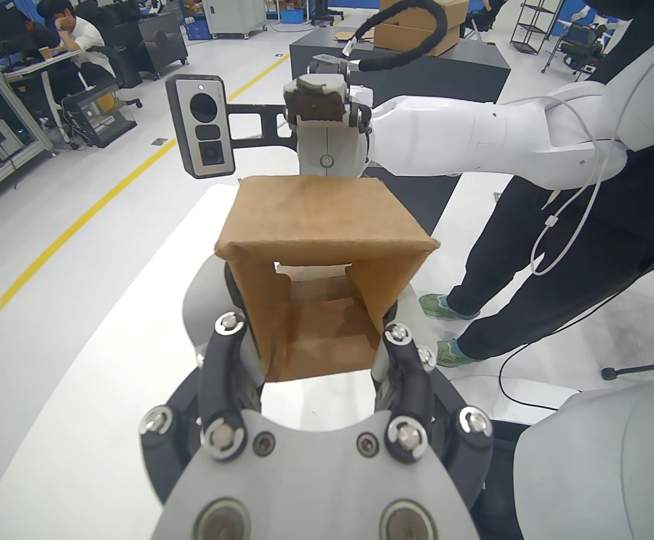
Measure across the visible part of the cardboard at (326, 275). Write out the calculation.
True size ≈ 9.7 cm
Edge pixels: (325, 176), (328, 374)
Size in the image = sqrt((328 - 325)^2 + (374 - 176)^2) = 198 px
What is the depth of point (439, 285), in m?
1.29
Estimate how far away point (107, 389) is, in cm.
41.0
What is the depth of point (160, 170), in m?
1.93
